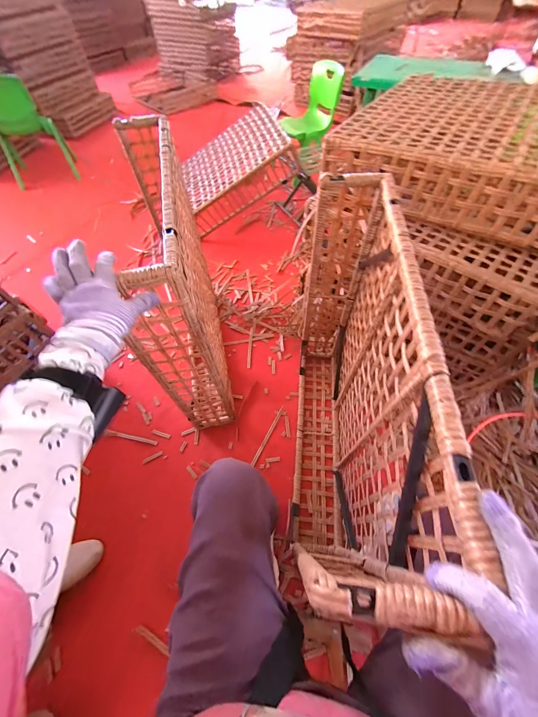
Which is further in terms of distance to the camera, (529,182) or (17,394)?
(529,182)

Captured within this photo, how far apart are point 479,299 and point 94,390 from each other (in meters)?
0.783

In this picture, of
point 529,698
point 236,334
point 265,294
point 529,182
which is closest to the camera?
point 529,698

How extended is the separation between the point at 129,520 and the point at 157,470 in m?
0.142

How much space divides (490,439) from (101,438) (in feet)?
4.054

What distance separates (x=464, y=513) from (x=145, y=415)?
91.5 cm

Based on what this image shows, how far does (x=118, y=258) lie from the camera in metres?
1.626

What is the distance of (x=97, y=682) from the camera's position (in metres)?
0.577

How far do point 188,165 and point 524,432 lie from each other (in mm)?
2038

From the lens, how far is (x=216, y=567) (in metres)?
0.342

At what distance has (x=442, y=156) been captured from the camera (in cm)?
56.4

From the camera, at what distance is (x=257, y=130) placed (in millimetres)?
1374

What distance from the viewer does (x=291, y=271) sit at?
130.0 cm

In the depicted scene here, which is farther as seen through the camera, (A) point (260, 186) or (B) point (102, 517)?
(A) point (260, 186)

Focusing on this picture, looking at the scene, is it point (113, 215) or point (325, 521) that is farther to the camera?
point (113, 215)

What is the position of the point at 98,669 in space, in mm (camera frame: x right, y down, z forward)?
(-379, 693, 591)

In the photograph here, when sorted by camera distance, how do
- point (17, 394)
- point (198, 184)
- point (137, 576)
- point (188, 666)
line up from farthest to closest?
point (198, 184) > point (137, 576) > point (188, 666) > point (17, 394)

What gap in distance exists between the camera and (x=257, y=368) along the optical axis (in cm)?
100.8

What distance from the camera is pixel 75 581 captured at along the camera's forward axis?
66.1cm

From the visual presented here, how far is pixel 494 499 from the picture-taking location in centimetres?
20.1

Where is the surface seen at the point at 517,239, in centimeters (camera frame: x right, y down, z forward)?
(55.2, -26.5, 59.0)

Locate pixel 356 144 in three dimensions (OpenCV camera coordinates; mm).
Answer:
(207, -507, 628)

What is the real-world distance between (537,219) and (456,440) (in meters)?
0.618
